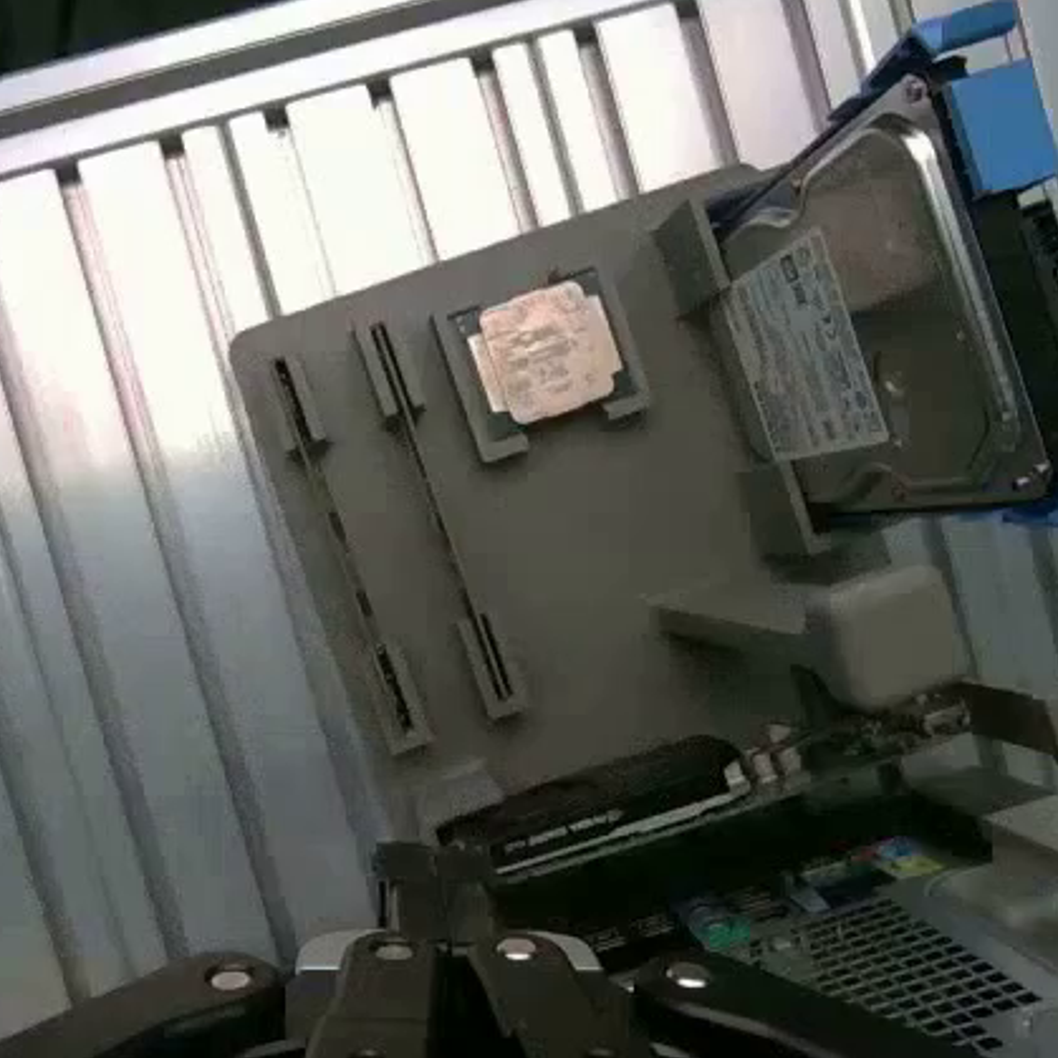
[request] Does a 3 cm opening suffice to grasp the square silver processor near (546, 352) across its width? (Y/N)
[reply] N
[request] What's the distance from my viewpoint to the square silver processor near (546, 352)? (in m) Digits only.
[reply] 0.347
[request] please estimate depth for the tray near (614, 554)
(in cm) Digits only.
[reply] 35.9
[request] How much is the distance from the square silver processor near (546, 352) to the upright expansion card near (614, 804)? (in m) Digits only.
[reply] 0.155
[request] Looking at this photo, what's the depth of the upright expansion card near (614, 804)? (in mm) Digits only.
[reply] 292
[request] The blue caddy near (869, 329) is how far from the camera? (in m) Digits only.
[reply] 0.260
